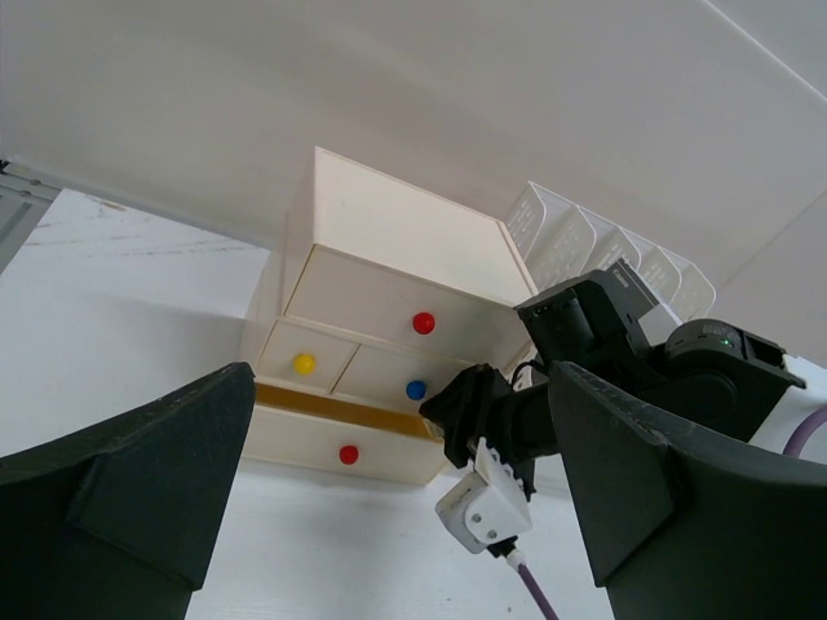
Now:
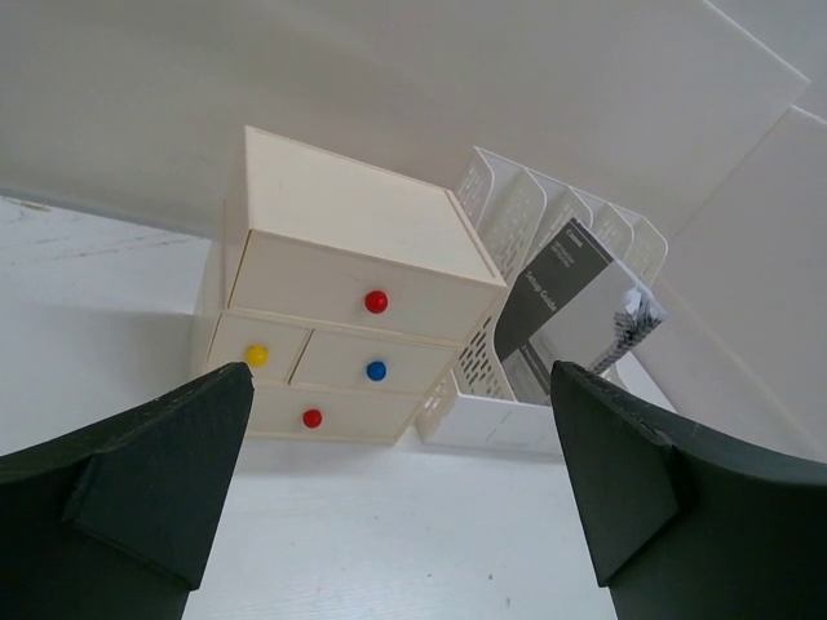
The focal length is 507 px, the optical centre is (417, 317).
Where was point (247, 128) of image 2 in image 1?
[316, 148]
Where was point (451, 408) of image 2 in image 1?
hidden
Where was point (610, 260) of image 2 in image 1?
[656, 303]
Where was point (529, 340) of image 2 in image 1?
hidden
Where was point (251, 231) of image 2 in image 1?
[315, 246]
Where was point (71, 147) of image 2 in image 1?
[152, 154]
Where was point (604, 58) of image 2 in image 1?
[664, 104]
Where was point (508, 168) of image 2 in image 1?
[559, 204]
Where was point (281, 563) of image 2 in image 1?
[306, 568]
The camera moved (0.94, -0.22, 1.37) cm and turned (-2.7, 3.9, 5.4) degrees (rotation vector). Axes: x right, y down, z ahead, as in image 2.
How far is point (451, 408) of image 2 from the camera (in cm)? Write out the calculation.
Same point in image 1: hidden, so can't triangulate
Estimated depth ≈ 56.9 cm
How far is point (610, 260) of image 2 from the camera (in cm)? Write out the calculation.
Same point in image 1: (656, 303)
Lens distortion: small
Corrected for the turn = (656, 303) rotated by (2.7, -3.9, -5.4) degrees = (612, 260)
Parallax in x = 612 − 610 = 2 px, too small to triangulate
Estimated depth ≈ 62.0 cm
